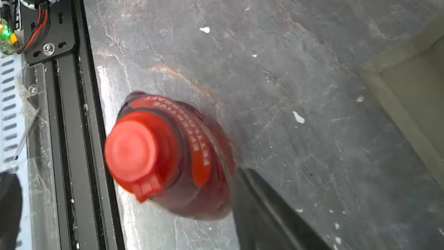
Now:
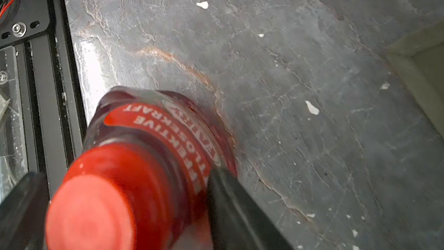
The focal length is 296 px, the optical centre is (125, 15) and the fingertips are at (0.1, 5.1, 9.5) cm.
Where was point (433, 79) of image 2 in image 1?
[399, 93]
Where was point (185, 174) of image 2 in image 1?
[189, 143]
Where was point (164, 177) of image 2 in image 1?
[175, 136]
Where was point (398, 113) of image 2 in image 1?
[372, 122]
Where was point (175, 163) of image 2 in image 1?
[183, 133]
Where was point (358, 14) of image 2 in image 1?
[336, 38]
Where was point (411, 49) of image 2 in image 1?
[379, 67]
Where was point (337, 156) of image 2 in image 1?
[320, 158]
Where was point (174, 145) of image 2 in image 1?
[184, 125]
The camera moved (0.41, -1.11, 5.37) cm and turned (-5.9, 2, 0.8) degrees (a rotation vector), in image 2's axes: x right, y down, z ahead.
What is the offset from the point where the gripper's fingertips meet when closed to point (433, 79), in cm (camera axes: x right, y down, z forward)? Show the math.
Same point in image 1: (399, 93)
Lens distortion: small
Corrected for the turn = (399, 93) rotated by (5.9, -2, -0.8) degrees = (376, 56)
Shift in x = 376 - 433 = -57 px
Pixels from centre = 376 - 125 = 251 px
Depth = (focal length * move right - pixels from centre * move ahead) / shift = (296 * 0.41 - 251 * 5.37) / (-57) = (121.36 - 1347.87) / (-57) = -1226.51 / (-57) = 21.5 cm
Right of the camera: about 22.5 cm
Down from the camera: about 4.4 cm
Offset = (right, down, depth) - fingertips = (22.5, 4.4, 21.5) - (0.1, 5.1, 9.5) = (22.4, -0.7, 12.0) cm
Between the fingers? no
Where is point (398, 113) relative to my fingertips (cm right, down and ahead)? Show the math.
Same point in image 1: (372, 122)
Lens distortion: small
Corrected for the turn = (372, 122) rotated by (5.9, -2, -0.8) degrees = (349, 83)
Shift in x = 349 - 398 = -49 px
Pixels from centre = 349 - 125 = 224 px
Depth = (focal length * move right - pixels from centre * move ahead) / shift = (296 * 0.41 - 224 * 5.37) / (-49) = (121.36 - 1202.88) / (-49) = -1081.52 / (-49) = 22.1 cm
Right of the camera: about 20.5 cm
Down from the camera: about 6.8 cm
Offset = (right, down, depth) - fingertips = (20.5, 6.8, 22.1) - (0.1, 5.1, 9.5) = (20.4, 1.7, 12.6) cm
Between the fingers? no
